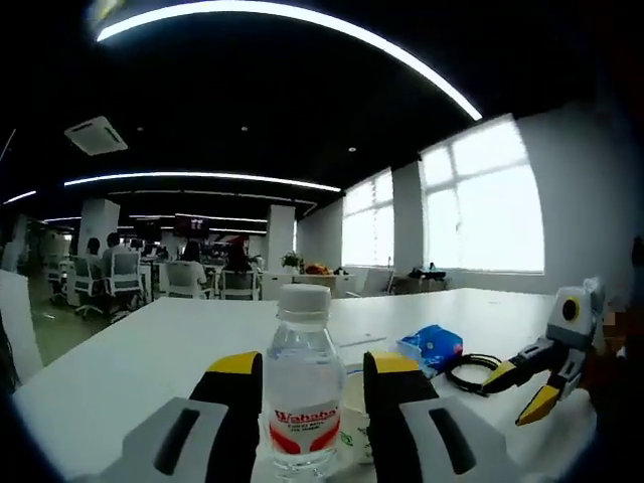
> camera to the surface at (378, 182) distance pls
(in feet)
12.8
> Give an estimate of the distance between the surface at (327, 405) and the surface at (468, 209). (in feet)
9.4
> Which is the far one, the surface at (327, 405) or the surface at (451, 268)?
surface at (451, 268)
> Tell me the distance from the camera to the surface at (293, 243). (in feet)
17.9
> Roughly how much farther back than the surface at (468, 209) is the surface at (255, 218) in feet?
10.5
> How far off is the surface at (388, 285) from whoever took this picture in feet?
8.9
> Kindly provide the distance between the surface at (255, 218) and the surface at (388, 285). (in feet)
12.9
